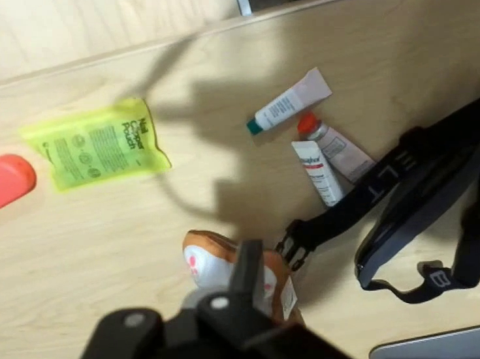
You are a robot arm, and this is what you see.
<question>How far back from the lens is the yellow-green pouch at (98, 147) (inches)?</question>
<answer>14.8</answer>
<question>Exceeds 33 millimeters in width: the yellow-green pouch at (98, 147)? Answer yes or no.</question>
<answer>Yes</answer>
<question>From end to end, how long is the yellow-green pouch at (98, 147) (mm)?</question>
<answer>89</answer>
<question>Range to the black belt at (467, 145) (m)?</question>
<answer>0.381</answer>
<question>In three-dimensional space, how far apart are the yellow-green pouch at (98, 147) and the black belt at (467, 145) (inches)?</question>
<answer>11.5</answer>
